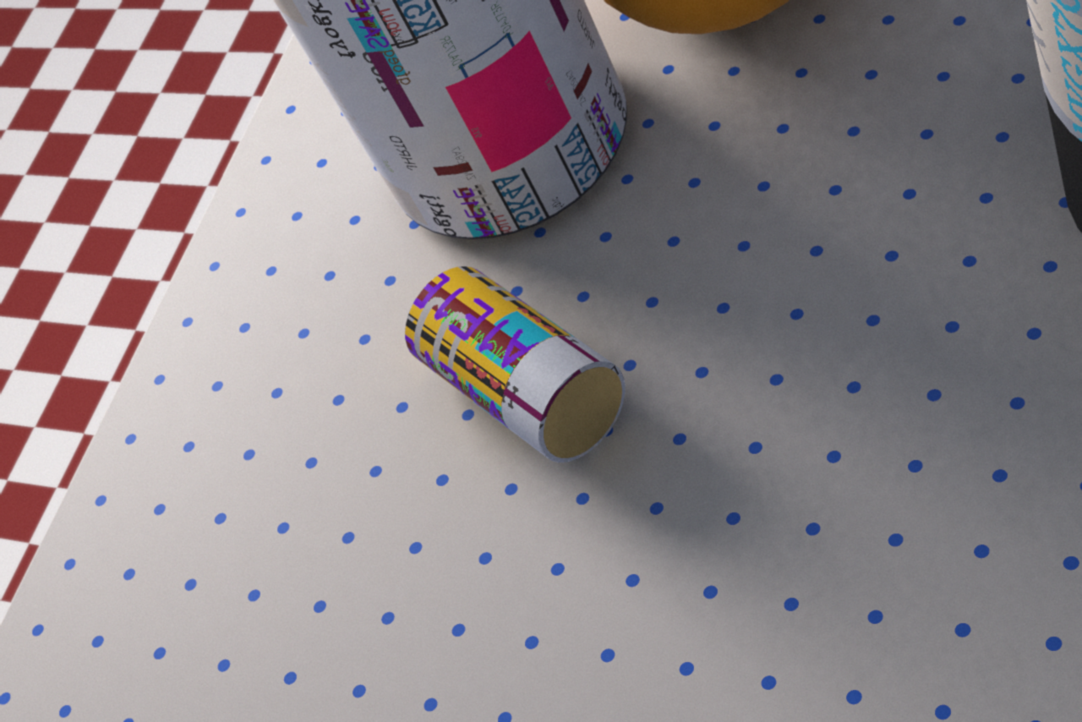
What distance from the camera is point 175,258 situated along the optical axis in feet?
5.041

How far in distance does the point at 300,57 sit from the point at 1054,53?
246 mm

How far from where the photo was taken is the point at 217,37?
1672mm

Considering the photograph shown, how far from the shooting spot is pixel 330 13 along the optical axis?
44.0cm

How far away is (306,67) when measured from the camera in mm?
567

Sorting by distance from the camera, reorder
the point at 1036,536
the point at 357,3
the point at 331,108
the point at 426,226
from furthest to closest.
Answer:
the point at 331,108 > the point at 426,226 > the point at 357,3 > the point at 1036,536

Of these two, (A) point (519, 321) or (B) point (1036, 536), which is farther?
(A) point (519, 321)

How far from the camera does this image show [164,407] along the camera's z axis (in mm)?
510

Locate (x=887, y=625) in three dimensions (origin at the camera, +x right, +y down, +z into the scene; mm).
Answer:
(71, 54, 408)

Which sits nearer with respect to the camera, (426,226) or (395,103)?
(395,103)

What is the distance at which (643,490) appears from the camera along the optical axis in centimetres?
44.7

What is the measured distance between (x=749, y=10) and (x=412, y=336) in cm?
11.7

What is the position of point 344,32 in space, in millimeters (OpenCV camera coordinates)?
(-44, -73, 445)

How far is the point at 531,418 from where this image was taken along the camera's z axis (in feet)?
1.450

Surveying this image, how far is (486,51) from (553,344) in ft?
0.226

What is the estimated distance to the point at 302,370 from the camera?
0.502 meters

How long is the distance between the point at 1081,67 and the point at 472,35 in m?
0.136

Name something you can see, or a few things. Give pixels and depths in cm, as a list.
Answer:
- battery [515, 363]: 44.7 cm
